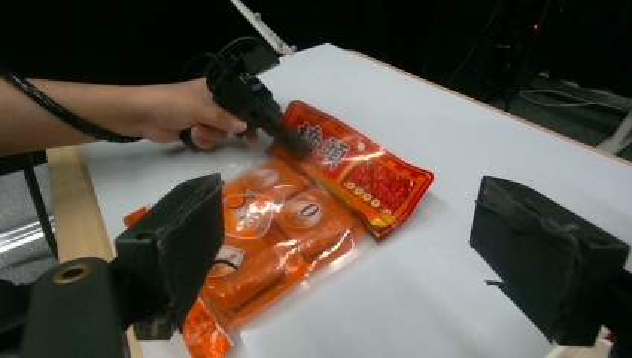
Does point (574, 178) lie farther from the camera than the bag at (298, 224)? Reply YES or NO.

YES

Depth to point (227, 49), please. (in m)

0.355 metres

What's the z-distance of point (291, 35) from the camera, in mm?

1386 millimetres

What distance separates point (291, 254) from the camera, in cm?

27.1 centimetres

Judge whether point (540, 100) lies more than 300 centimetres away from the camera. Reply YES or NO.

NO

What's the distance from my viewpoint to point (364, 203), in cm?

31.5 centimetres

